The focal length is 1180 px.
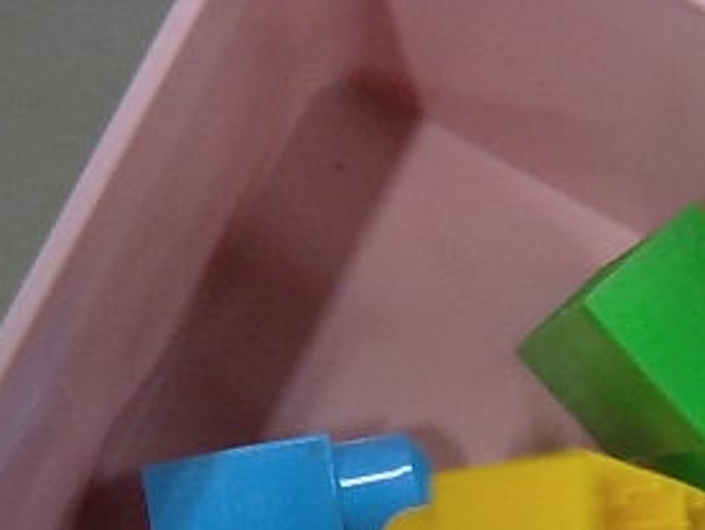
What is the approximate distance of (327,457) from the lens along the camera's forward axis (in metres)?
0.243

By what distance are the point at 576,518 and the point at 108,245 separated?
8.7 cm

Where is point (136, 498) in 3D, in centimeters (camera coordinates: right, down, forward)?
(-4.8, 5.3, 27.2)

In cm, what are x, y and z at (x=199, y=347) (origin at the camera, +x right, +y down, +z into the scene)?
(-3.5, 1.9, 27.9)

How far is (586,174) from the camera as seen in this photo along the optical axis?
0.274 meters

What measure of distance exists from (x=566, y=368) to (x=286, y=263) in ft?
0.233

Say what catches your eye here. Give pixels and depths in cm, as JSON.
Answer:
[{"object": "box", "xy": [44, 408], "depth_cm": 20.4}]

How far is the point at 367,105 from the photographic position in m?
0.289

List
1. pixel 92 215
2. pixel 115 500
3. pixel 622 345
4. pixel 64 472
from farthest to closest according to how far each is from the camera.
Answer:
pixel 115 500 → pixel 64 472 → pixel 622 345 → pixel 92 215

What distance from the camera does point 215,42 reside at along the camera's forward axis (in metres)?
0.199

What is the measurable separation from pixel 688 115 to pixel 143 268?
10.6 centimetres

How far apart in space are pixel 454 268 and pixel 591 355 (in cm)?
5.6

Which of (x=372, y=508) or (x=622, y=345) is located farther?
(x=372, y=508)

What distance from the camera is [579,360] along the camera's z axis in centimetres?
24.5

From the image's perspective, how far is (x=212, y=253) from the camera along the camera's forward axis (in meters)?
0.279

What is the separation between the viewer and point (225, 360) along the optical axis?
279 mm

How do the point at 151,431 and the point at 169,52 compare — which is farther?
the point at 151,431

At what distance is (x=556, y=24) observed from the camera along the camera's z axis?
0.219 m
